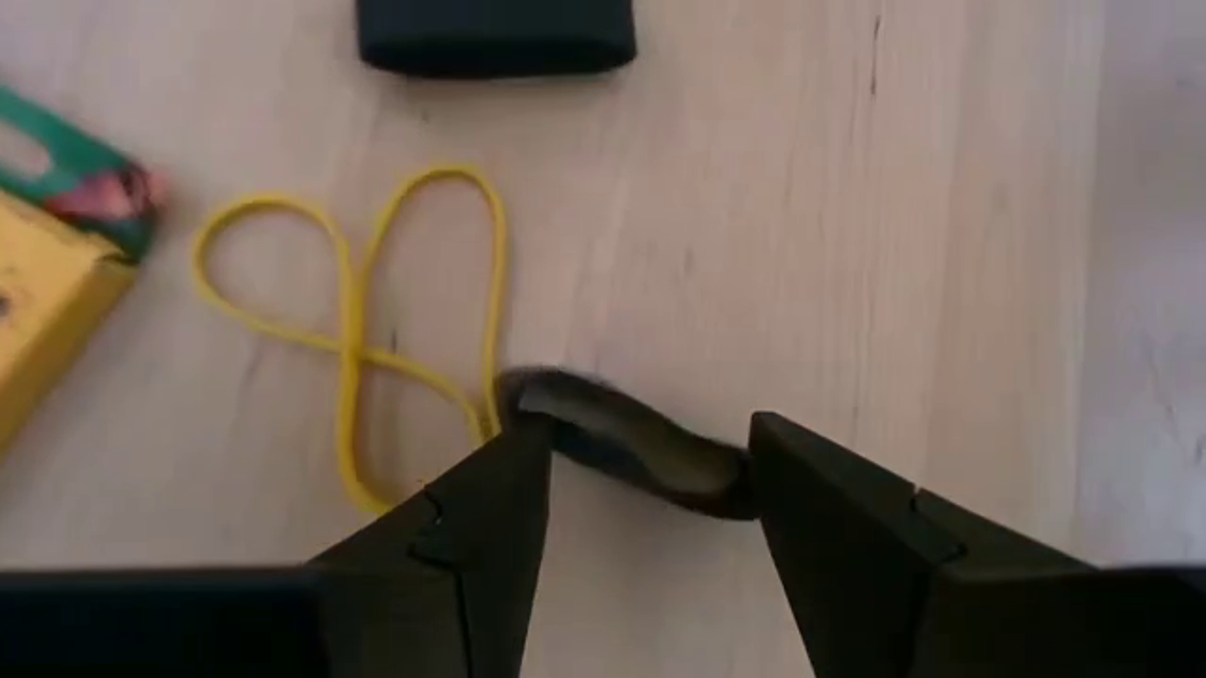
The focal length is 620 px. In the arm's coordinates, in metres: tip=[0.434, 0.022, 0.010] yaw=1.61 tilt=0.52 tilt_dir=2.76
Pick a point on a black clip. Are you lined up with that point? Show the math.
Black clip: at (632, 439)
Spot straight below the gripper: (645, 437)
Error right in the image ≈ -0.002 m
Error up in the image ≈ -0.001 m
Image right, in the arm's axes = (cos(yaw), sin(yaw)) = (cos(1.61), sin(1.61)) = (-0.039, 0.999)
Image up, in the arm's axes = (-sin(yaw), cos(yaw)) = (-0.999, -0.039)
Move = error right × image right + error up × image up = -0.002 × (-0.039, 0.999) + (-0.001) × (-0.999, -0.039) = (0.001, -0.002) m
Goal = tip + move = (0.434, 0.022) + (0.001, -0.002) = (0.435, 0.020) m
Length of the move = √(0.001² + (-0.002)²) = 0.002 m
Lined up (within 0.02 m)? 0.002 < 0.02, so yes
